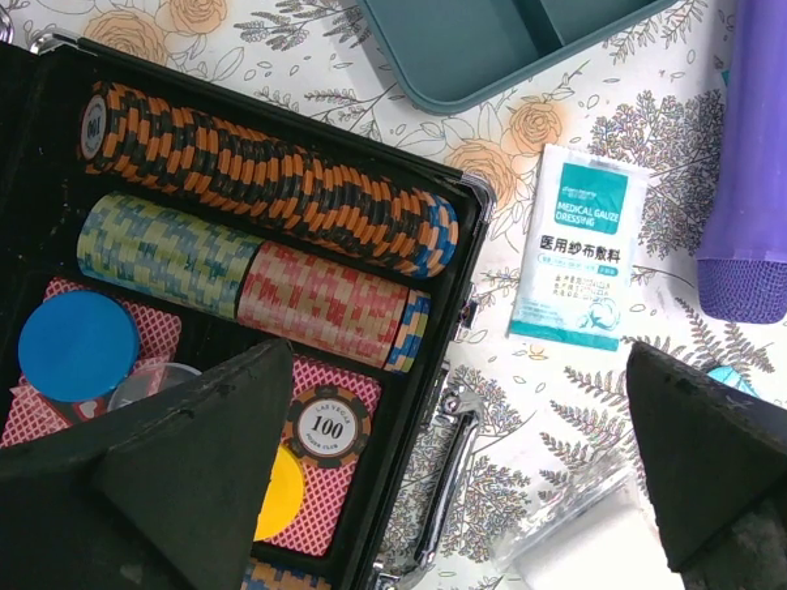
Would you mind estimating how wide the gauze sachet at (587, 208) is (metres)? 0.058
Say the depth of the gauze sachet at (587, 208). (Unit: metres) 0.292
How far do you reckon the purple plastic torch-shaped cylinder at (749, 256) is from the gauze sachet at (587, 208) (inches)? 3.2
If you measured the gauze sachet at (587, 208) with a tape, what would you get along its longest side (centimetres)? 9.9
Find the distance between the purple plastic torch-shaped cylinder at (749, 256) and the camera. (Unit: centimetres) 25.9
